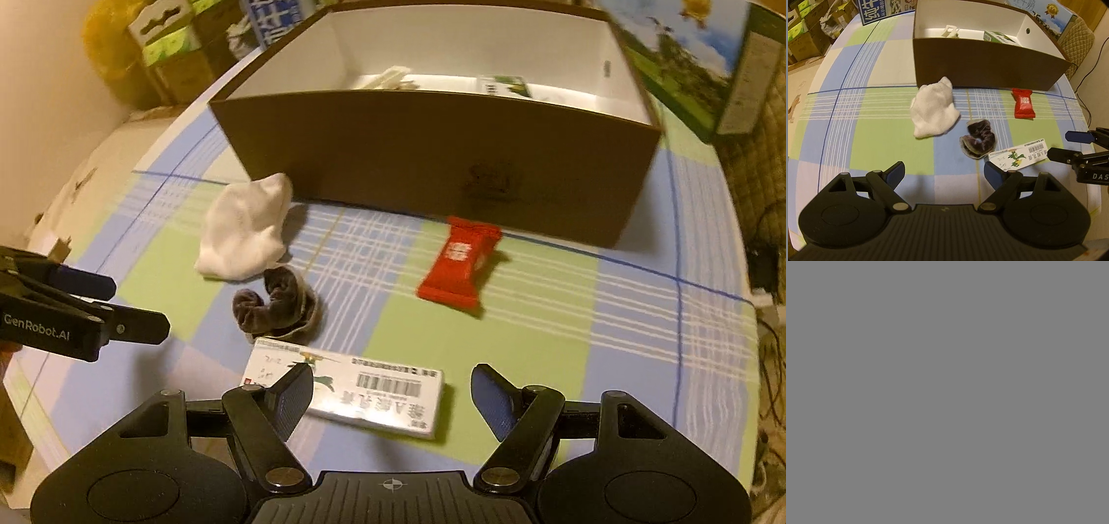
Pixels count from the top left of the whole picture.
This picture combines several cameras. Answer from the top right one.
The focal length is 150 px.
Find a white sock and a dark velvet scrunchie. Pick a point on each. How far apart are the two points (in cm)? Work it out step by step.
White sock: at (932, 108), depth: about 23.3 cm
Dark velvet scrunchie: at (978, 140), depth: about 22.2 cm
Offset in the image plane: about 8.7 cm
Depth offset = 23.3 - 22.2 = 1.1 cm
Straight-line distance = sqrt(offset in the image plane^2 + depth offset^2) = sqrt(8.7^2 + 1.1^2) = 8.8 cm
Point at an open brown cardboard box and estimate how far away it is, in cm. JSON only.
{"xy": [988, 64], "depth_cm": 23.9}
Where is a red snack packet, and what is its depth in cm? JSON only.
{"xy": [1023, 103], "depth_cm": 27.6}
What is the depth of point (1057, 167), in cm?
24.2
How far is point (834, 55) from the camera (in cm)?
31.8
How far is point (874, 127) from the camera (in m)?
0.250
